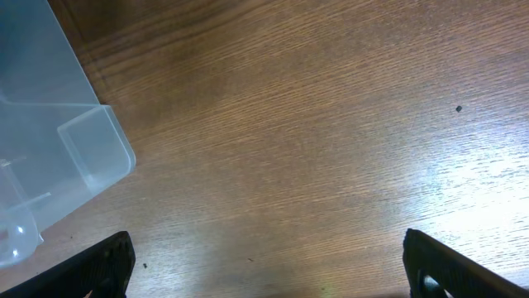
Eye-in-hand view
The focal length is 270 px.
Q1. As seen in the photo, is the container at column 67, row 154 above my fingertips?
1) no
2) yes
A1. 2

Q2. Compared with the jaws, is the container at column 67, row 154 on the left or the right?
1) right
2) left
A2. 2

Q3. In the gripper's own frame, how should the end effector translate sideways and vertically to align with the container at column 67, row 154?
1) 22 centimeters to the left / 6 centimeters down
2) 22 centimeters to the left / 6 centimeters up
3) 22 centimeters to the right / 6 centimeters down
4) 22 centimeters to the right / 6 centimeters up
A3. 1

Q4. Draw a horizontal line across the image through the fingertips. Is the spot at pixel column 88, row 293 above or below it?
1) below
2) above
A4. 1

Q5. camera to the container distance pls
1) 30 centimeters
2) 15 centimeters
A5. 1

